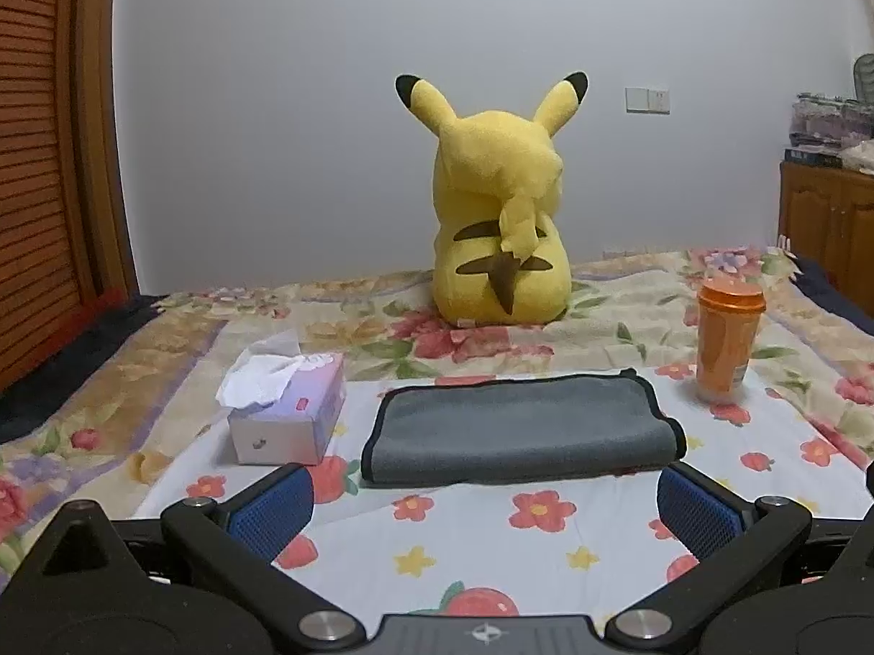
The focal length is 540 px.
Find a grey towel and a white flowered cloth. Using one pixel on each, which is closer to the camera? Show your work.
Grey towel: at (521, 429), depth: about 52.9 cm
White flowered cloth: at (484, 536), depth: about 40.4 cm
Comparison: 40.4 < 52.9
Closer to the camera: white flowered cloth
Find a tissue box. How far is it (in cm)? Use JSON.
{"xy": [287, 413], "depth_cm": 47.8}
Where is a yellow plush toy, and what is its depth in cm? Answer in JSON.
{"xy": [499, 213], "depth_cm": 84.0}
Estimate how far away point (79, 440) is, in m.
0.500
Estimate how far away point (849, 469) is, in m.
0.438
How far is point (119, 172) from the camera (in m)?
1.584
